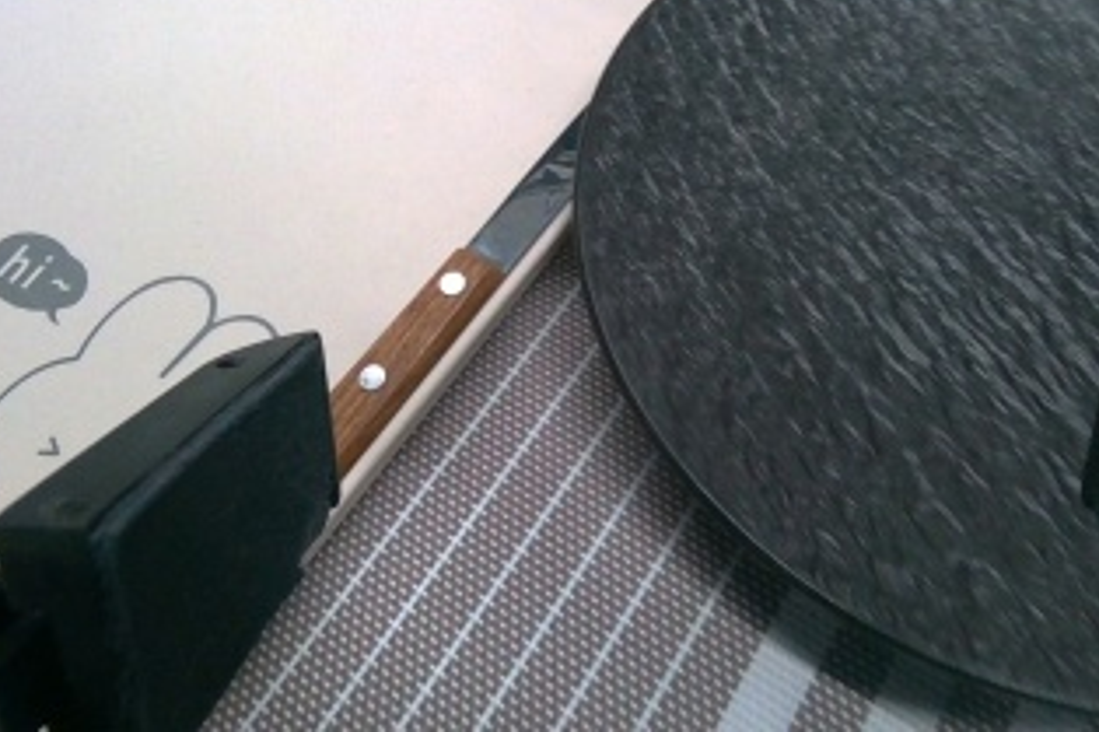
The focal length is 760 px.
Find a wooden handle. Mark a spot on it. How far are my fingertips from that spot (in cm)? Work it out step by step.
Where the fingertips would meet: at (695, 355), depth ~ 11.2 cm
Wooden handle: at (418, 337), depth ~ 16.9 cm
Forward = object depth - fingertip depth = 16.9 - 11.2 = 5.7 cm
Right of the fingertips ~ -5.7 cm
Down from the fingertips ~ -0.1 cm
Distance = sqrt(forward**2 + right**2 + down**2) = sqrt(5.7**2 + (-5.7)**2 + (-0.1)**2) = 8.1 cm
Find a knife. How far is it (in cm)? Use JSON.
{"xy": [376, 387], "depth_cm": 16.4}
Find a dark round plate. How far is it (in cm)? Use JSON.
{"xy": [985, 120], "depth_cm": 18.5}
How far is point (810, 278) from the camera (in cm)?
16.5
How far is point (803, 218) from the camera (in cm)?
17.2
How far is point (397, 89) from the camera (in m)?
0.217
